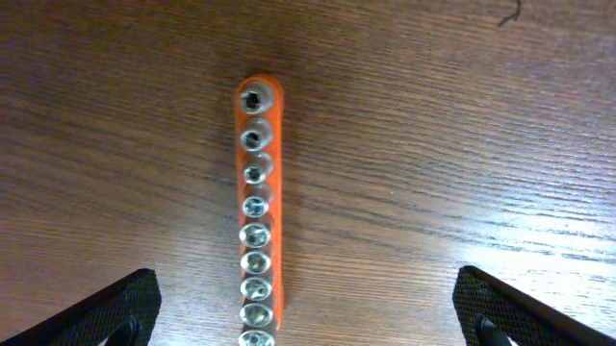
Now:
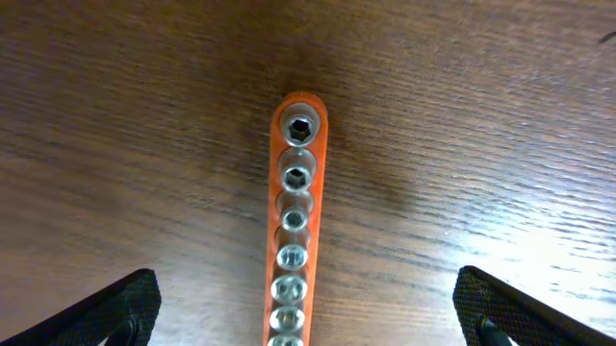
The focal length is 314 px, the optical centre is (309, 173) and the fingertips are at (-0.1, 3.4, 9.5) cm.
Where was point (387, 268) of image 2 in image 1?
[345, 225]
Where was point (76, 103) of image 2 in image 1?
[83, 89]
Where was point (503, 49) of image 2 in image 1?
[422, 33]
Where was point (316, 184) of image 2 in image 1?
[274, 147]
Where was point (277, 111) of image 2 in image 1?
[238, 89]
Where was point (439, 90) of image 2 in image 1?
[372, 69]
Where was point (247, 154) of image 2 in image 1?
[221, 127]
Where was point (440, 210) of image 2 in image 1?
[384, 172]
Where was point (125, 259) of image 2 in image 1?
[128, 220]
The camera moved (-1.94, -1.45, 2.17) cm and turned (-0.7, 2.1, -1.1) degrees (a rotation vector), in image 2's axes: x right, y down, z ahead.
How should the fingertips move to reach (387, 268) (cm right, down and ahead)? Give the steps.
In image 1: (345, 225)
Lens distortion: small
With the camera's turn undone = (345, 225) rotated by (0.7, -2.1, 1.1) degrees = (332, 221)
Shift in x = 332 − 387 = -55 px
Pixels from centre = 332 − 309 = 23 px
Depth = (focal length × move right − pixels from centre × move ahead) ÷ shift = (314 × (-1.94) − 23 × 2.17) ÷ (-55) = (-609.16 − 49.91) ÷ (-55) = -659.07 ÷ (-55) = 12.0 cm
Right of the camera = (x − centre x) × depth ÷ focal length = (387 − 309) × 12.0 ÷ 314 = 3.0 cm
Down from the camera = (y − centre y) × depth ÷ focal length = (268 − 173) × 12.0 ÷ 314 = 3.6 cm
From the fingertips = (right, down, depth) − fingertips = (3.0, 3.6, 12.0) − (-0.1, 3.4, 9.5) = (3.1, 0.2, 2.5) cm
Is that point where the fingertips would close? no
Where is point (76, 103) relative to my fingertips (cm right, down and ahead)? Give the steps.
In image 1: (83, 89)
Lens distortion: small
With the camera's turn undone = (83, 89) rotated by (0.7, -2.1, 1.1) degrees = (66, 78)
Shift in y = 78 − 103 = -25 px
Pixels from centre = 78 − 173 = -95 px
Depth = (focal length × move down − pixels from centre × move ahead) ÷ shift = (314 × (-1.45) − (-95) × 2.17) ÷ (-25) = (-455.3 − (-206.15)) ÷ (-25) = -249.15 ÷ (-25) = 10.0 cm
Right of the camera = (x − centre x) × depth ÷ focal length = (76 − 309) × 10.0 ÷ 314 = -7.4 cm
Down from the camera = (y − centre y) × depth ÷ focal length = (103 − 173) × 10.0 ÷ 314 = -2.2 cm
From the fingertips = (right, down, depth) − fingertips = (-7.4, -2.2, 10.0) − (-0.1, 3.4, 9.5) = (-7.3, -5.6, 0.5) cm
Is that point where the fingertips would close? no
